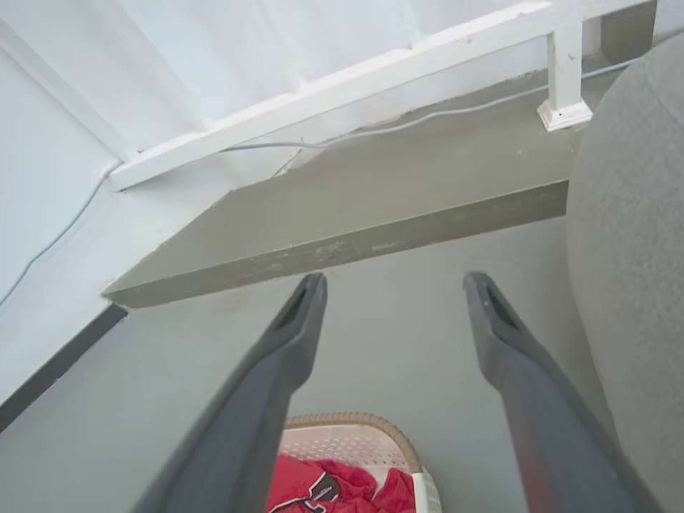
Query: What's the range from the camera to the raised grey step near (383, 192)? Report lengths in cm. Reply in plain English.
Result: From the look of it, the raised grey step near (383, 192) is 62.0 cm from the camera.
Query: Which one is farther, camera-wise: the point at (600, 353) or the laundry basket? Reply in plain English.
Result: Comparing how far the point at (600, 353) and the laundry basket are from the camera, the farther is the laundry basket.
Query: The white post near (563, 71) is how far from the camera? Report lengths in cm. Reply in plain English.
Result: The estimated depth of the white post near (563, 71) from the camera is 47.2 cm.
